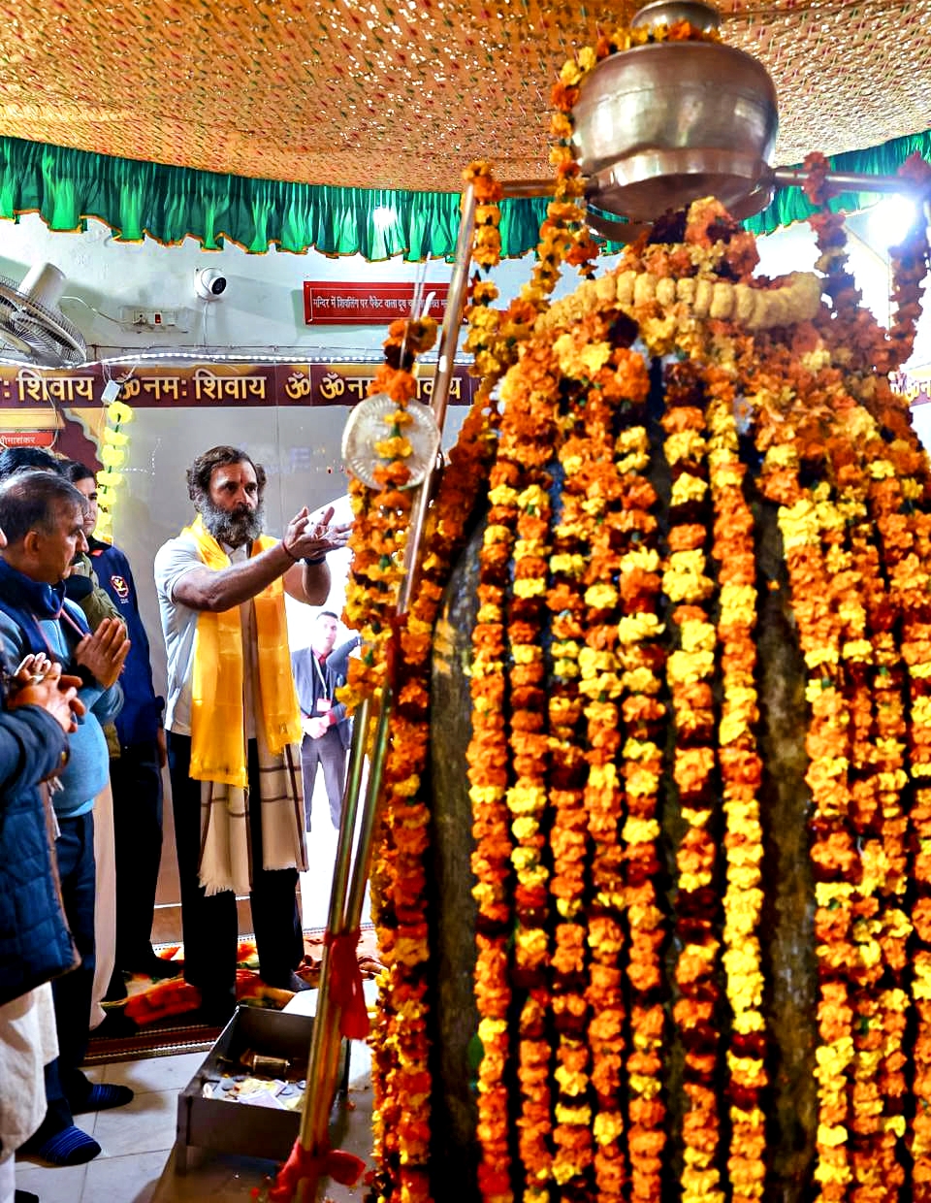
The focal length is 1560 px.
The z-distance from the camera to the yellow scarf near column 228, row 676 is 4.75 m.
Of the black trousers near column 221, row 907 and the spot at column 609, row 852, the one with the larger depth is the black trousers near column 221, row 907.
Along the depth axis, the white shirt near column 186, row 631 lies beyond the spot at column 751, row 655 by 2.08 m.
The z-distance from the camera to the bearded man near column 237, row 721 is 4.73 m.
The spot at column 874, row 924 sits 2.73 m from the camera.
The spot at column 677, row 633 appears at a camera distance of 2.75 m.
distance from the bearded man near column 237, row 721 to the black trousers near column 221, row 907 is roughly 0.57 m
